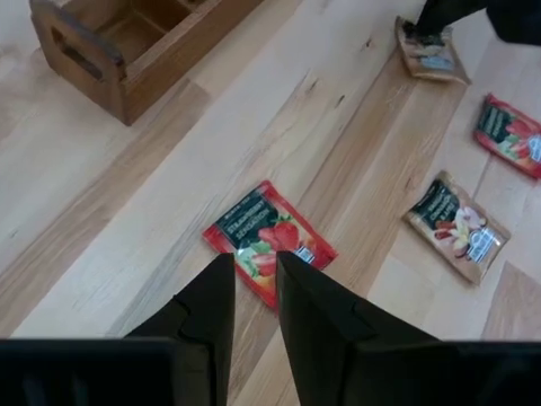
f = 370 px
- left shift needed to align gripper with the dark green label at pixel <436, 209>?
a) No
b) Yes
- a) No
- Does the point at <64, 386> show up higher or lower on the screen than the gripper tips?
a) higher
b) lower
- b) lower
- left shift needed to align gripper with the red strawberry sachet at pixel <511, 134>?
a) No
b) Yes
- a) No
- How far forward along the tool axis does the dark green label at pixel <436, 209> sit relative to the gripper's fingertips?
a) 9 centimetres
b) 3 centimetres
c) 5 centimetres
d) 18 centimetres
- d) 18 centimetres
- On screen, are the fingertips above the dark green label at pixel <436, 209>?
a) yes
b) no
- b) no
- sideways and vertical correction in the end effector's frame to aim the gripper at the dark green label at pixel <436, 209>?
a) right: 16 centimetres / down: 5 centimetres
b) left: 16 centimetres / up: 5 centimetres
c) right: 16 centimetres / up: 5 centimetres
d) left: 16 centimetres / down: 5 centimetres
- a) right: 16 centimetres / down: 5 centimetres
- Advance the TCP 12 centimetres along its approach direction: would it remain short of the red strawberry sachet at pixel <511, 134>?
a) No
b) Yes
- b) Yes
